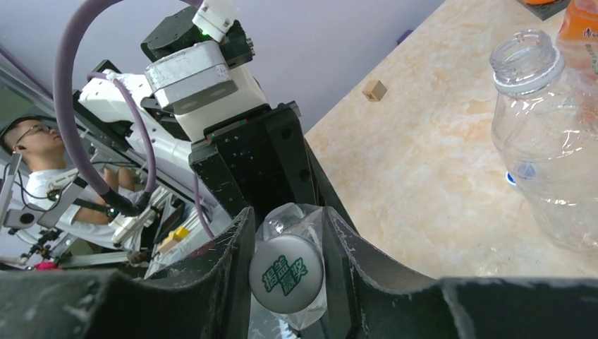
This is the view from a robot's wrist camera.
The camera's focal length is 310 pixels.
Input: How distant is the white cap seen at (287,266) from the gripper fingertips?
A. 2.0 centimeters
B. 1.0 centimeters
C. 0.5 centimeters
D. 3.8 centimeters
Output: D. 3.8 centimeters
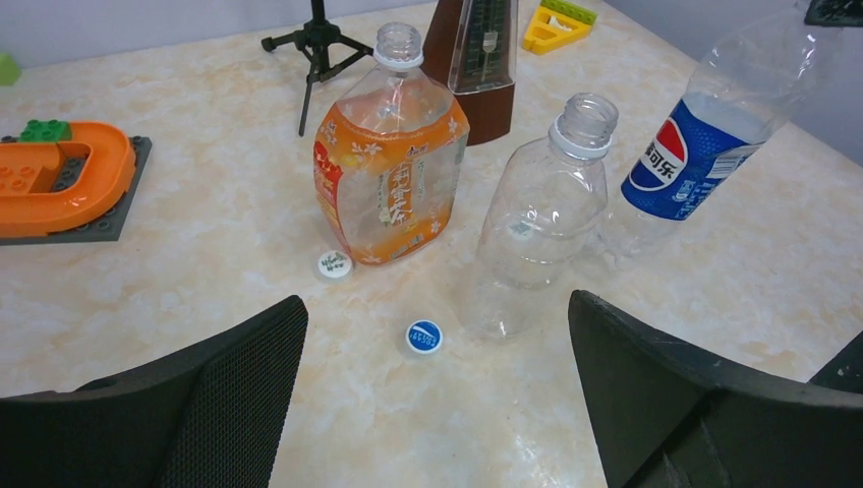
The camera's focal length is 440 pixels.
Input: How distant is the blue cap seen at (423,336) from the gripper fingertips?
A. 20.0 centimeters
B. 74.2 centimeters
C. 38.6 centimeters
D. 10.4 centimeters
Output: A. 20.0 centimeters
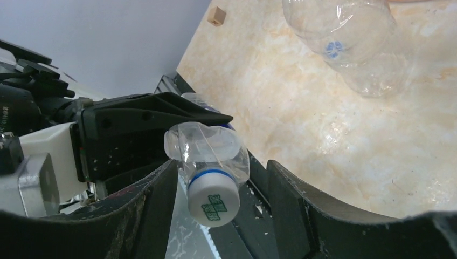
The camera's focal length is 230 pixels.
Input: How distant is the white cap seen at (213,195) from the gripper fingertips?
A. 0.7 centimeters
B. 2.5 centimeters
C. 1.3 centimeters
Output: B. 2.5 centimeters
